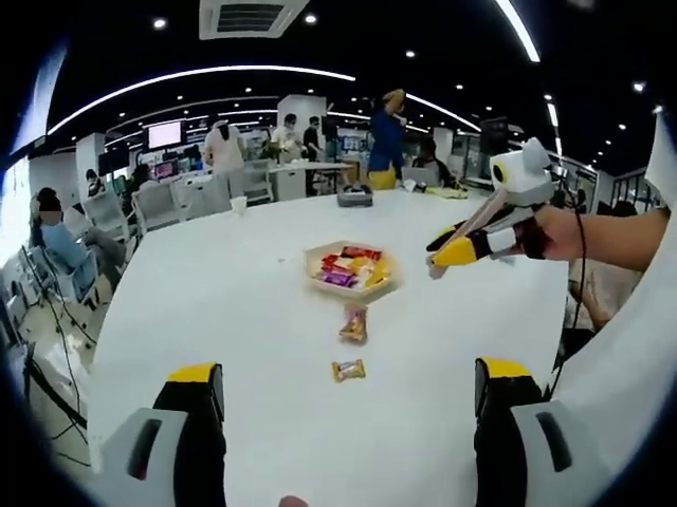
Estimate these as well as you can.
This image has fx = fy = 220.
What distance separates the white table @ [212, 317] from the camera?
A: 54.8 centimetres B: 86.9 centimetres C: 34.5 centimetres
Answer:
C
quick check: the white cup @ [237, 206] or the orange snack packet @ [353, 323] closer to cam?
A: the orange snack packet B: the white cup
Answer:
A
What is the direct line distance between the orange snack packet @ [353, 323] and the white cup @ [237, 206]?
A: 71.8 centimetres B: 125.9 centimetres C: 220.7 centimetres
Answer:
A
Which has the larger distance to the camera, the spot at [239, 217] or the hexagonal wooden tray @ [313, 277]?
A: the spot at [239, 217] B: the hexagonal wooden tray @ [313, 277]
Answer:
A
From where this photo was taken, how far away is the small wrapped candy @ [347, 370]?
A: 12.6 centimetres B: 18.5 centimetres C: 40.1 centimetres D: 27.2 centimetres
Answer:
D
Give the depth of the dark box @ [354, 196] relative to the camera.
A: 167.2 centimetres B: 284.0 centimetres C: 98.4 centimetres
Answer:
C
How far from the camera would you say the spot at [292, 203] is?
A: 52.6 centimetres B: 103.4 centimetres
Answer:
B
